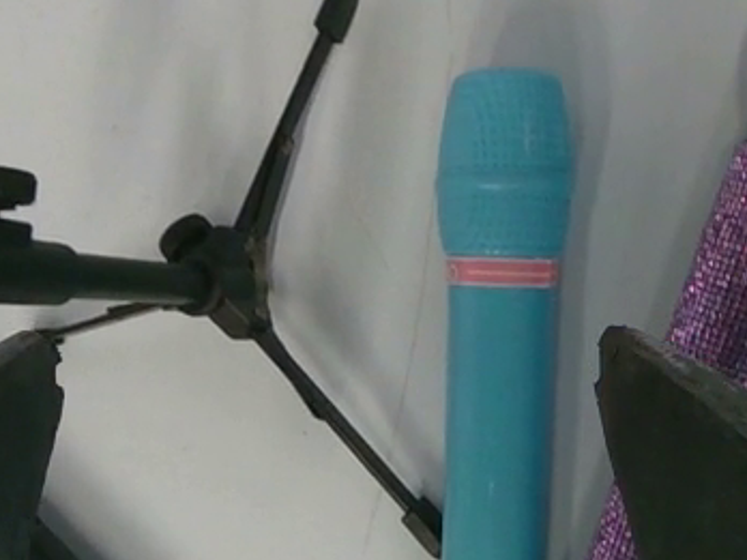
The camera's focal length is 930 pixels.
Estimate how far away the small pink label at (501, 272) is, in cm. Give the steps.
Real span: about 3.4 cm
Edges: (449, 272), (557, 272)
Apparent span = 557 - 449 = 108 px
Distance from the camera = focal length * real span / apparent span = 930 * 3.4 / 108 = 29.3 cm
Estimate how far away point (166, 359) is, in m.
0.391
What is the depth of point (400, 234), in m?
0.348
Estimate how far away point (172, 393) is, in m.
0.388
